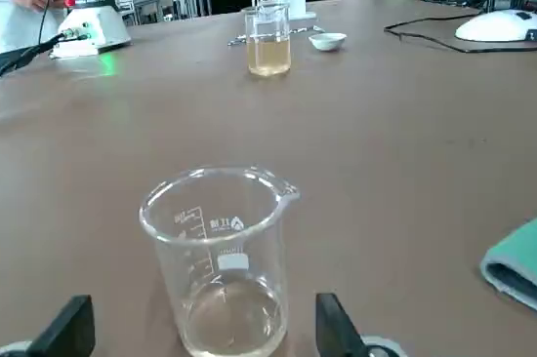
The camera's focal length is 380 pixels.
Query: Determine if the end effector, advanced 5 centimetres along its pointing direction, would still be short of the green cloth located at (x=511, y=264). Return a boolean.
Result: false
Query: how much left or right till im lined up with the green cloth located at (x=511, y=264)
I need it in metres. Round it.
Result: right 0.14
